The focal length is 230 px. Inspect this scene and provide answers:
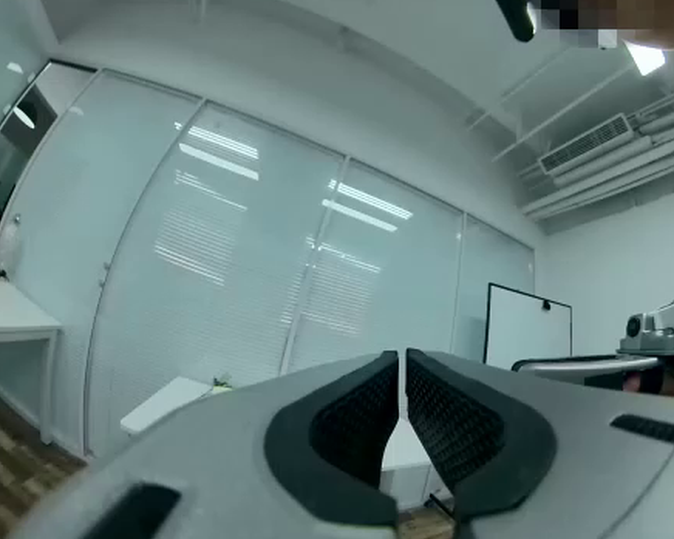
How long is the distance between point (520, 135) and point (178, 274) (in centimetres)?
280.3

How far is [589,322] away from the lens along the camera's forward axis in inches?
54.98

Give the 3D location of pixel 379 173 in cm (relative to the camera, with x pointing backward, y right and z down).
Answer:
(-157.3, 29.2, -69.4)

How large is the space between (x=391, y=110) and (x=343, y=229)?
1.189 m

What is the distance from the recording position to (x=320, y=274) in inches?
54.62

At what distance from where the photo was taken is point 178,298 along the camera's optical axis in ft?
3.850

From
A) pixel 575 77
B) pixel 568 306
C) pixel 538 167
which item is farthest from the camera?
pixel 538 167

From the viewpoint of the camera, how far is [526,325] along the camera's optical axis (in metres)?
1.361

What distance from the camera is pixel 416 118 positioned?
5.665 ft

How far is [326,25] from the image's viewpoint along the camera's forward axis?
1489mm

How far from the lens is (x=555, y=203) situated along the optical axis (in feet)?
5.285

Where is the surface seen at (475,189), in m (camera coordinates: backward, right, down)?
(-1.805, 1.257, -0.730)

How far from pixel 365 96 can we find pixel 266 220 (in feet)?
4.350

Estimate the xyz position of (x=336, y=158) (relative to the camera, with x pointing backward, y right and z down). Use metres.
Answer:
(-1.510, -0.027, -0.764)

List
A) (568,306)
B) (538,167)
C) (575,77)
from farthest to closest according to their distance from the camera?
(538,167)
(568,306)
(575,77)

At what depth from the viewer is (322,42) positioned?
1.578 meters

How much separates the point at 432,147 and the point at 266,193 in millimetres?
1424

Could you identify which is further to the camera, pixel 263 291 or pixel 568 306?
pixel 568 306

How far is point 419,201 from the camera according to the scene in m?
1.633

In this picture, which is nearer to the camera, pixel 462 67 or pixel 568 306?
pixel 462 67

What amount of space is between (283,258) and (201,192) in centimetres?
61.6

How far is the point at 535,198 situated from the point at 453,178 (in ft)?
4.611
